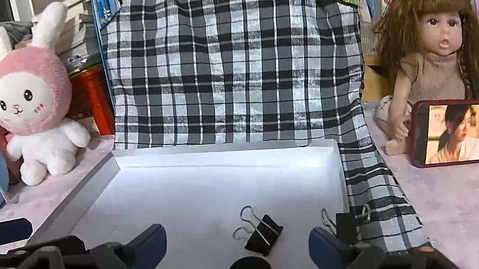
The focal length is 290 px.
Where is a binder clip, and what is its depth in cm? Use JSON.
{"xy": [266, 232], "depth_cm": 24.8}
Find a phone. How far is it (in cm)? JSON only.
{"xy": [454, 131], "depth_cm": 27.9}
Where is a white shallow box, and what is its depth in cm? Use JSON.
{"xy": [195, 191], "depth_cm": 33.0}
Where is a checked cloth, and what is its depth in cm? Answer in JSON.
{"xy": [240, 50], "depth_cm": 40.9}
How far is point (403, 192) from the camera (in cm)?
26.6
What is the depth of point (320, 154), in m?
0.327
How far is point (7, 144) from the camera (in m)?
0.422
